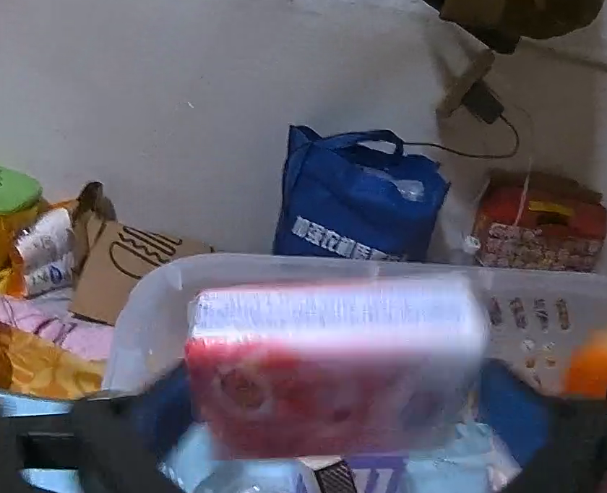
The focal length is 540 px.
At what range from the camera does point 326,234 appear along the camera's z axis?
832 millimetres

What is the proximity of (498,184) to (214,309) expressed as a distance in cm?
91.8

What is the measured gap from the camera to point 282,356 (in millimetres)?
116

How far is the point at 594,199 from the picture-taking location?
966mm

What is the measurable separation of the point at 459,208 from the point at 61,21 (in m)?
0.797

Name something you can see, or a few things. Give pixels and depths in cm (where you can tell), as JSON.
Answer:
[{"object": "red box", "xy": [537, 230], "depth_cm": 93.8}, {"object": "blue bag", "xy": [356, 202], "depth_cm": 80.8}, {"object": "clear plastic basket", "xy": [153, 310]}]

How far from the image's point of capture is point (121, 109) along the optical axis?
2.879 ft

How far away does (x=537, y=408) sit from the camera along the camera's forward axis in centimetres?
9.9

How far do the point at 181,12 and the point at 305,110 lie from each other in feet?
0.877

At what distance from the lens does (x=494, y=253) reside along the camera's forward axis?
3.146ft

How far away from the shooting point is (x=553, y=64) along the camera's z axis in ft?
2.785

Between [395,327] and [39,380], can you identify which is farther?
[39,380]

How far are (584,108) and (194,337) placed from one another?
3.219 feet

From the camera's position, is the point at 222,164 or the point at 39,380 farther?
the point at 222,164

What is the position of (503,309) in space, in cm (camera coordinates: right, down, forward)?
(10.8, 3.4, 27.8)

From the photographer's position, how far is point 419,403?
12.6 cm

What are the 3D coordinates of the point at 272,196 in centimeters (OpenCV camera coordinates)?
(-5.6, -8.9, 95.6)

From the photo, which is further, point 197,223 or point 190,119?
point 197,223
